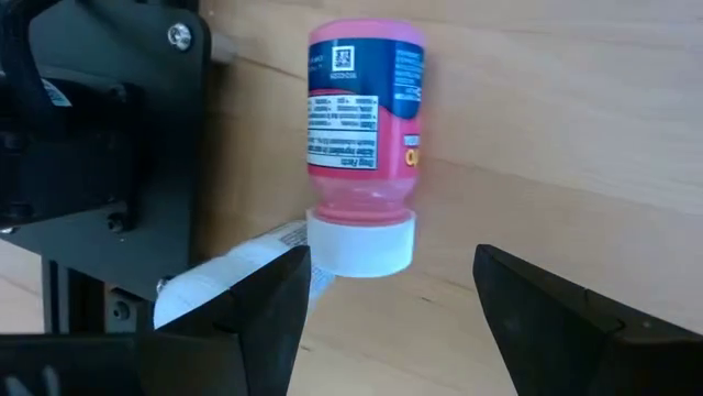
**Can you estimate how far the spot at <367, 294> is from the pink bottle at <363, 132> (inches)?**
Looks like 3.1 in.

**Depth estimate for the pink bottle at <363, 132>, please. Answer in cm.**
Roughly 11.2 cm from the viewpoint.

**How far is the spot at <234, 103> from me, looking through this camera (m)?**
Roughly 0.169 m.

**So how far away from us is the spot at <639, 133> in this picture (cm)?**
I'd estimate 11.0 cm.

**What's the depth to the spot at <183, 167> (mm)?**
The camera is 145 mm from the spot at <183, 167>.

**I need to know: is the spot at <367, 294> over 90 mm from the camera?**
Yes.

